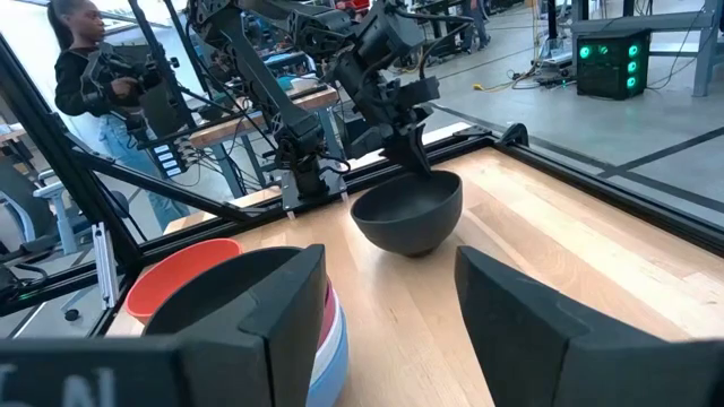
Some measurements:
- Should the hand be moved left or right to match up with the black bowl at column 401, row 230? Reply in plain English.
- Horizontally, the black bowl at column 401, row 230 is offset from the gripper to the right.
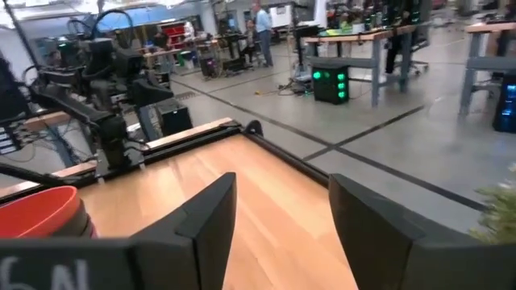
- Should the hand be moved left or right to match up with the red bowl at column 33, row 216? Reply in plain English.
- Horizontally, the red bowl at column 33, row 216 is offset from the gripper to the left.
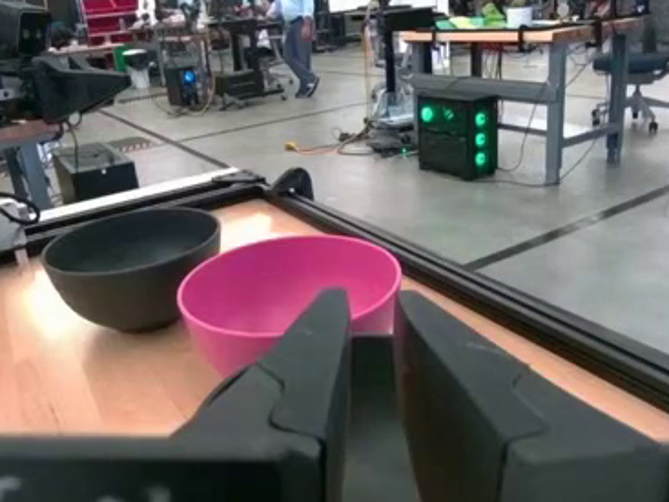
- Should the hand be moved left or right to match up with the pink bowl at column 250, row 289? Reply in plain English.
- Horizontally, the pink bowl at column 250, row 289 is offset from the gripper to the left.
